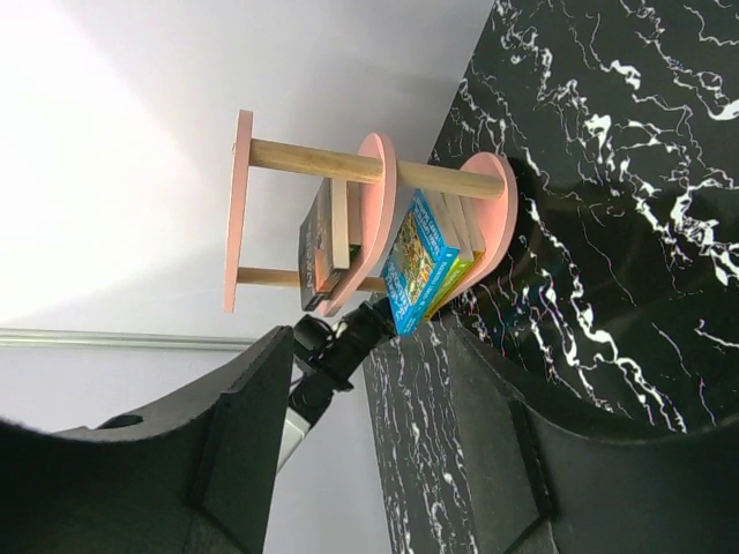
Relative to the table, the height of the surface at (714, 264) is 0.0 centimeters.
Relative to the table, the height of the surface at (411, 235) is 10.0 centimeters.
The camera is 35.4 centimeters above the table.
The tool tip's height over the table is 30.9 centimeters.
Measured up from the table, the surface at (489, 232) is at 3.0 centimeters.
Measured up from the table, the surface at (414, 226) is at 10.0 centimeters.
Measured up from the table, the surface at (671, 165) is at 0.0 centimeters.
